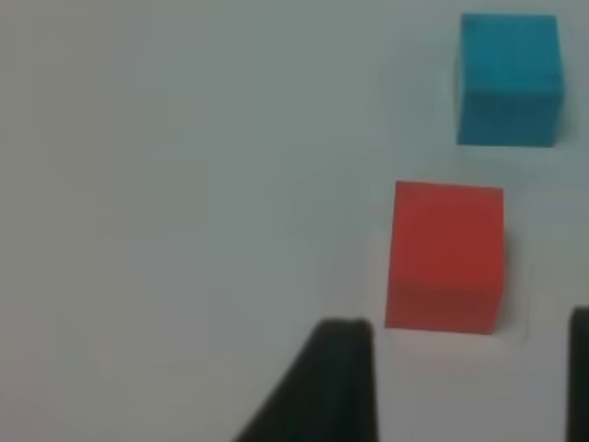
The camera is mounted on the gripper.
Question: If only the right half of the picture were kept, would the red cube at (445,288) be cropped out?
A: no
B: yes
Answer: A

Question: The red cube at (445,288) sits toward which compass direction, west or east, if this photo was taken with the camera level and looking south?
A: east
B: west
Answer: B

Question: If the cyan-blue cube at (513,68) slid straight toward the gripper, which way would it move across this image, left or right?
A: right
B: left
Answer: B

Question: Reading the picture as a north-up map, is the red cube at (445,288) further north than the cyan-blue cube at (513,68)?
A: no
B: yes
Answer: A

